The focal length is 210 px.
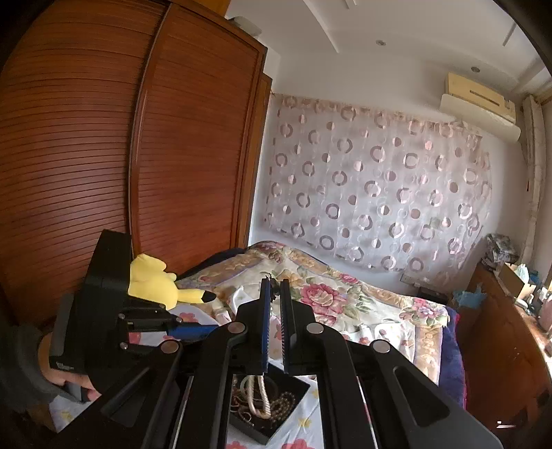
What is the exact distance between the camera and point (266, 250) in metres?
1.433

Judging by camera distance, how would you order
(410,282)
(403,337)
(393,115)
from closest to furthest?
(403,337) < (393,115) < (410,282)

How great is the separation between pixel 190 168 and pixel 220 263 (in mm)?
553

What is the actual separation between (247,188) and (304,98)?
4.121 ft

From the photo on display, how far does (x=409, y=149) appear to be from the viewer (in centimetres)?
153.9

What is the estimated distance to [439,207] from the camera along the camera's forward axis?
1475 mm

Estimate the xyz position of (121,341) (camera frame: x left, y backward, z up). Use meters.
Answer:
(0.131, -0.125, -0.097)

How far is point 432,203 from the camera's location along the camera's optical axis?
1.513m

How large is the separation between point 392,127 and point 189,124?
165.8 centimetres

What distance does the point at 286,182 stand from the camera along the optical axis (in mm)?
2207

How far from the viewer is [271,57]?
186.7 centimetres

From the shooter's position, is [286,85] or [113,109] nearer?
[113,109]

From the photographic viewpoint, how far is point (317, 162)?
200.3 cm

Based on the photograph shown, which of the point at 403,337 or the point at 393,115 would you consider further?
the point at 393,115

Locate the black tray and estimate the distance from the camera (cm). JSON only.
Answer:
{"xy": [269, 408], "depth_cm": 25.7}

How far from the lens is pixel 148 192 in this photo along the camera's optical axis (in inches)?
31.43

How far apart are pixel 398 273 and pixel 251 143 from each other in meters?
1.725

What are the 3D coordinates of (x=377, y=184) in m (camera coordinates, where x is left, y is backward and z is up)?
(-0.917, -1.756, 0.363)

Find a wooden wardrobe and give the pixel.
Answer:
(86, 155)
